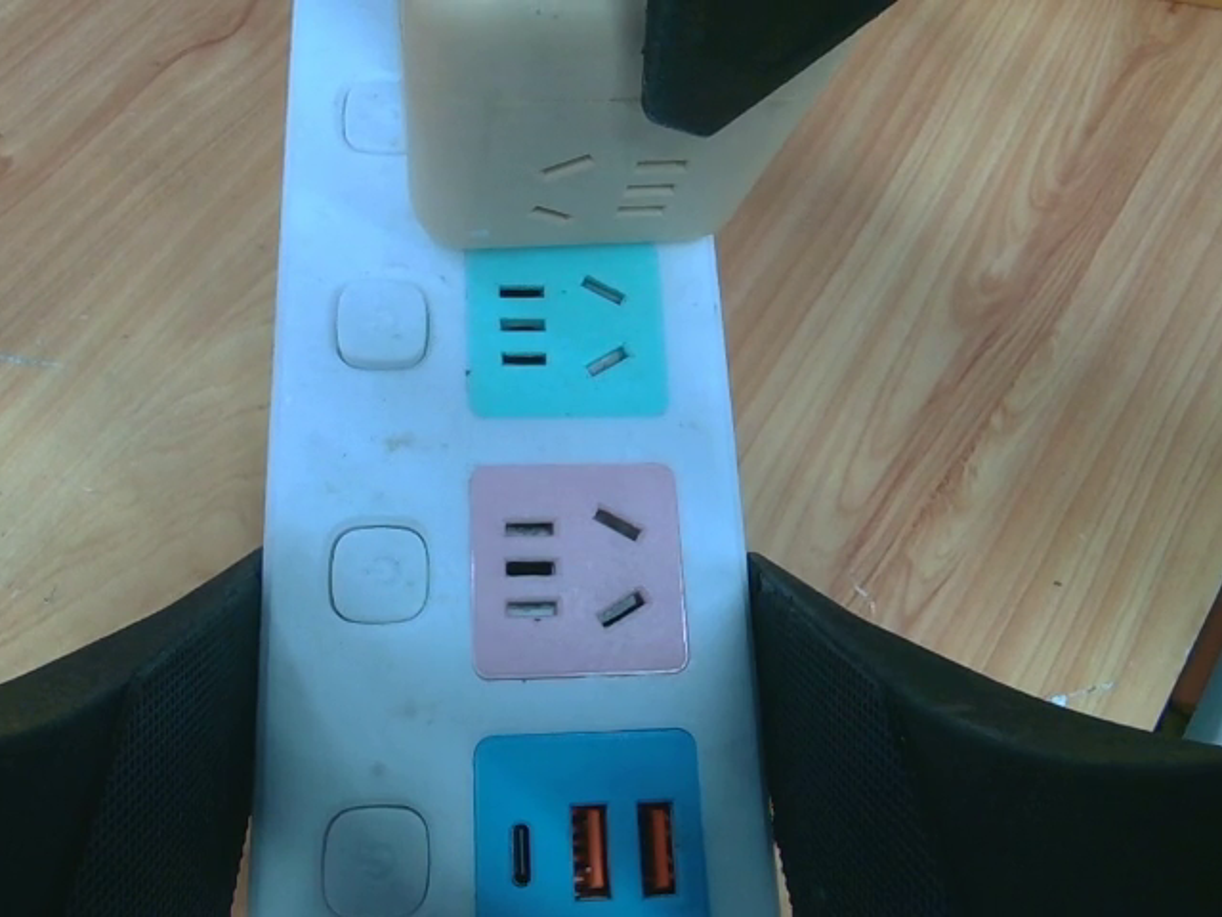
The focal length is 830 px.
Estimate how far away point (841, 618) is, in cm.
11.2
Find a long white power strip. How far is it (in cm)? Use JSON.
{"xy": [367, 440], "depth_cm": 13.2}
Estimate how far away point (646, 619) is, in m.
0.127
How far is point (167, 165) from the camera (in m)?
0.177
